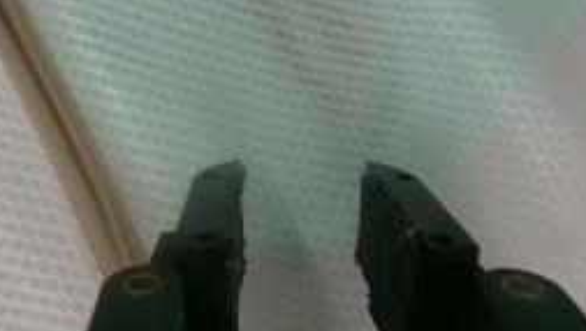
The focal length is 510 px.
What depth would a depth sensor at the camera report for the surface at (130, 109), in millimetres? Around 144 mm
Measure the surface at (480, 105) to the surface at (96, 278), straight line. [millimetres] Around 123 mm
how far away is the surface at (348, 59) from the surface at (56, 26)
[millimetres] Around 89 mm
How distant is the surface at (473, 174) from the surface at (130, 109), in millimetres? Around 102 mm
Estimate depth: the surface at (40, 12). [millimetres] Around 148 mm
